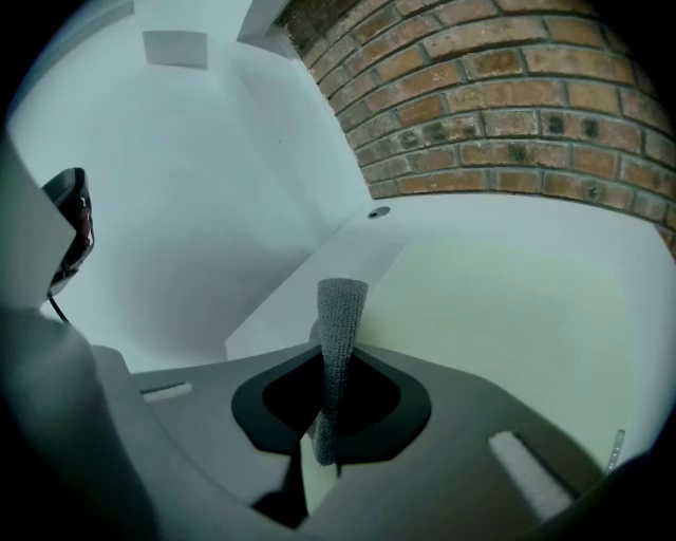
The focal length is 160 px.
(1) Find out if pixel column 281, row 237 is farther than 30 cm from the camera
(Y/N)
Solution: Y
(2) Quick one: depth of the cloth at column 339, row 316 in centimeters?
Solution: 8.7 cm
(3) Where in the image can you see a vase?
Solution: no vase visible
